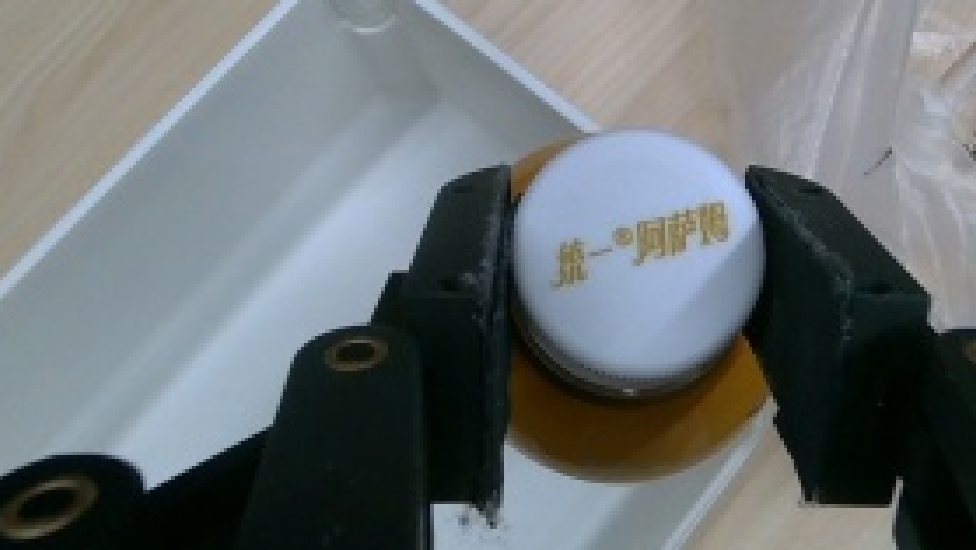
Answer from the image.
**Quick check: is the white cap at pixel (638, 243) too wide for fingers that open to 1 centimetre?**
yes

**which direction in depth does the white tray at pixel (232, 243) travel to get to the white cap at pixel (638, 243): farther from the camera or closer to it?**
closer

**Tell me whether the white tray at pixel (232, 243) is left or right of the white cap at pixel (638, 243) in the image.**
left

